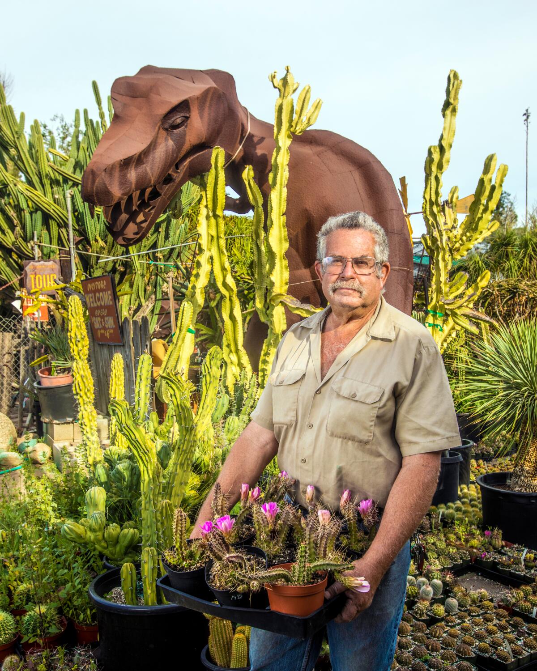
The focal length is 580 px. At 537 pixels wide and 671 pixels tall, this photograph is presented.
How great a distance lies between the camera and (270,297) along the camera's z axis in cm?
484

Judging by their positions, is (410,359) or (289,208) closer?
(410,359)

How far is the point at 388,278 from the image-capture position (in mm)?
4754

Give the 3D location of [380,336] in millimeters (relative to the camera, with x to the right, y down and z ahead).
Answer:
(346, 2, 1782)

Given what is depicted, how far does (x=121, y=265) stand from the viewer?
11844mm

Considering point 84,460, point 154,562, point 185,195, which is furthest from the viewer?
point 185,195

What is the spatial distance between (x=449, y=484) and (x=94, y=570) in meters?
3.14

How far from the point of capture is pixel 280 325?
488 cm

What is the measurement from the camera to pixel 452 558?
12.9ft

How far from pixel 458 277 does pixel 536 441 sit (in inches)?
104

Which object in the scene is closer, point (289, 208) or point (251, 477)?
point (251, 477)

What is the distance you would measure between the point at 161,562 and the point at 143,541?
807 mm

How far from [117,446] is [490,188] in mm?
4860

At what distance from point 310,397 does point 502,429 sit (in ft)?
11.6

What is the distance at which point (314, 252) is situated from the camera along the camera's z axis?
4.94 m

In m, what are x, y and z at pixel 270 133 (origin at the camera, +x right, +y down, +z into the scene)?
(0.01, -1.81, 5.16)

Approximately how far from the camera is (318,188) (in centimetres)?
477

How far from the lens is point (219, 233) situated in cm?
512

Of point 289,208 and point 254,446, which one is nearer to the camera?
point 254,446

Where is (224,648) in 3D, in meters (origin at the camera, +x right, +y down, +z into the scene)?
(-0.17, 1.24, 2.29)

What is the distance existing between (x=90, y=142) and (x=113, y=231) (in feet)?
27.1

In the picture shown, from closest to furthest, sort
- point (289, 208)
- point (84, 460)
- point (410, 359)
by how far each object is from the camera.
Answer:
1. point (410, 359)
2. point (84, 460)
3. point (289, 208)

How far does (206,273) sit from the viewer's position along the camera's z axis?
5.15 meters
